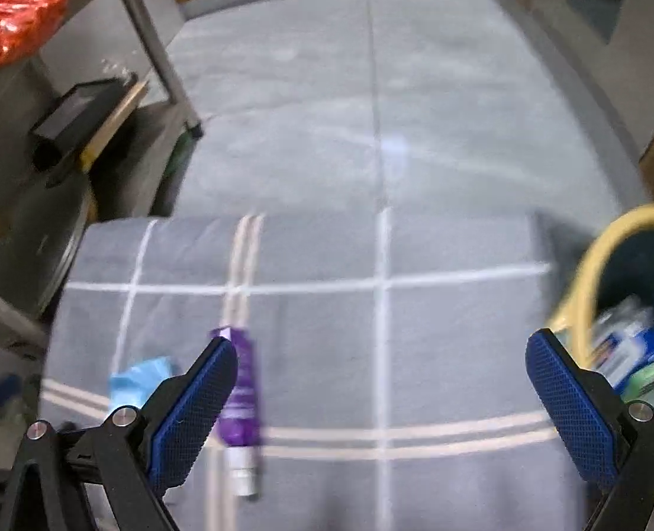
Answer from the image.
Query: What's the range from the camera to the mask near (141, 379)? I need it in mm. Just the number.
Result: 254
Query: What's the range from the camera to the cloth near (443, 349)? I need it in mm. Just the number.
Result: 253
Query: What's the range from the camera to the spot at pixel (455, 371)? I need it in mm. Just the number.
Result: 243
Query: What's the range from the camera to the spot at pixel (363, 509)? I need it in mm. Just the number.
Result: 213
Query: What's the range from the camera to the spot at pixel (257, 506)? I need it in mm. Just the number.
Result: 227
